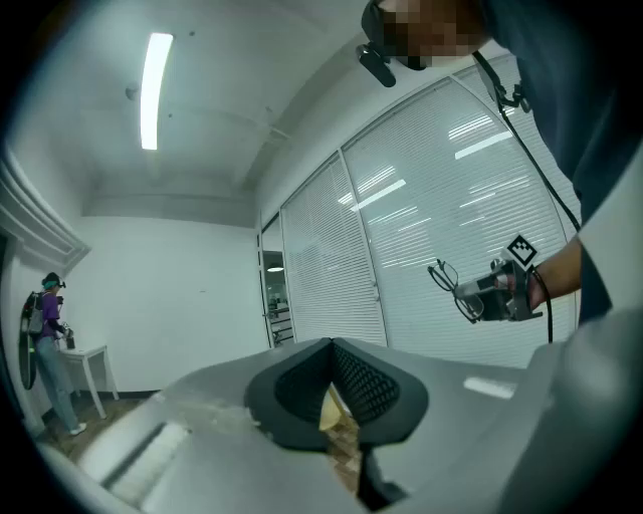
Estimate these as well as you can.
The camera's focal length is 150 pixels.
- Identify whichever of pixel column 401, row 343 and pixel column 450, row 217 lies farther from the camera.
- Pixel column 401, row 343
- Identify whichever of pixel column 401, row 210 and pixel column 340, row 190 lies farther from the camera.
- Pixel column 340, row 190
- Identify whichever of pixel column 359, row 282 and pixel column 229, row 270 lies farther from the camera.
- Pixel column 229, row 270
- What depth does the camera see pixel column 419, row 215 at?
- ~0.780 meters
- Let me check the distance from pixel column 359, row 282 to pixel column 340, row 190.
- ~0.778 meters
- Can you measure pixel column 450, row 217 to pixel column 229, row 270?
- ~2.642 meters
